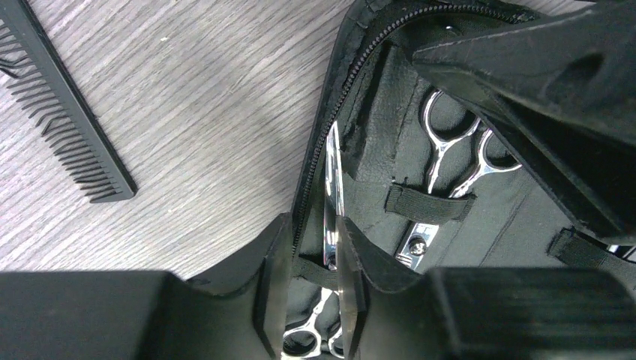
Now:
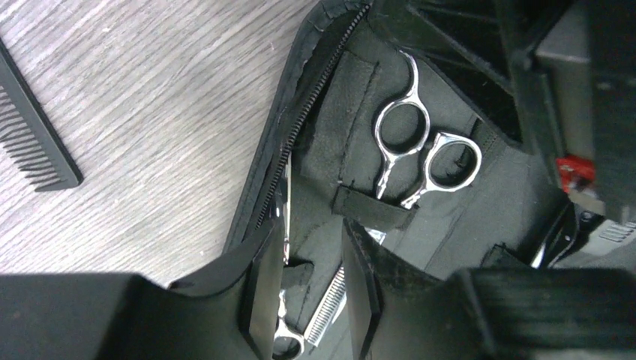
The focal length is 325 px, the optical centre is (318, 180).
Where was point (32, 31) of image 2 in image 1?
[88, 42]
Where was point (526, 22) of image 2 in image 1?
moved
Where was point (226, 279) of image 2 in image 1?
on the gripper
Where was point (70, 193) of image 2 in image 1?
[124, 203]
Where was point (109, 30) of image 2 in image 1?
[168, 39]
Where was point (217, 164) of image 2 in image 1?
[273, 174]
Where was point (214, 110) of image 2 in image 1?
[274, 120]
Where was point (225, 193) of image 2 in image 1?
[280, 202]
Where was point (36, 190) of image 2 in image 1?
[91, 201]
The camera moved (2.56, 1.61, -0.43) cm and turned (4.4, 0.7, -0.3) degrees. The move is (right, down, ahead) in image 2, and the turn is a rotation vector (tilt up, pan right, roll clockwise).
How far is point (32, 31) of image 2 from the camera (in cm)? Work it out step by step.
Same point in image 1: (88, 42)
Lens distortion: small
Corrected for the turn = (88, 42) rotated by (-4.4, -0.7, 0.3) degrees = (89, 68)
Shift in x = 89 - 32 = 57 px
Pixels from centre = 89 - 318 = -229 px
Depth = (focal length · move right - pixels from centre · move ahead) / shift = (325 · 2.56 - (-229) · (-0.43)) / 57 = (832 - 98.47) / 57 = 733.53 / 57 = 12.9 cm
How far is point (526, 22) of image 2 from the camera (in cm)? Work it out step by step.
Same point in image 1: it moved, so can't triangulate
Depth ≈ 4.6 cm
